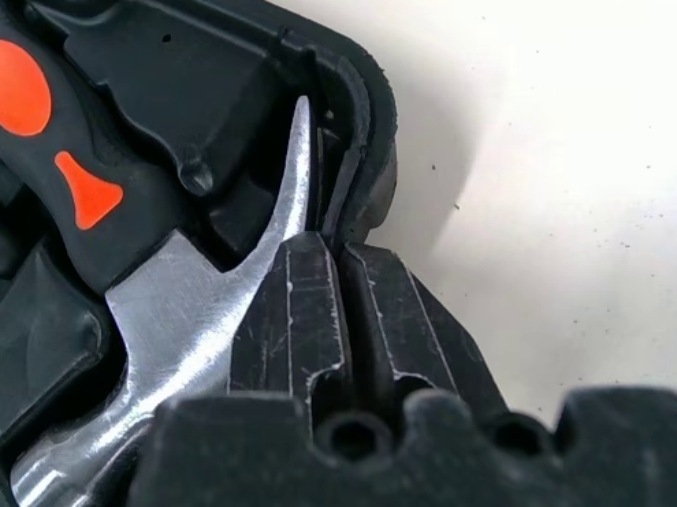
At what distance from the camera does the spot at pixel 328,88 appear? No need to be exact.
The camera is 12 cm from the spot at pixel 328,88.
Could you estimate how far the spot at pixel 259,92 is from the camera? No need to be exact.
13 cm from the camera.
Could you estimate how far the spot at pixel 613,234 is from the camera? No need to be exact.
About 12 cm from the camera.
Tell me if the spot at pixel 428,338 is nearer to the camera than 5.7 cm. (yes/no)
No.
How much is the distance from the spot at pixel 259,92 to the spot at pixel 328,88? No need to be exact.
The distance is about 2 cm.
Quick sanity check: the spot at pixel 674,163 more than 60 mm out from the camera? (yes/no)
Yes.
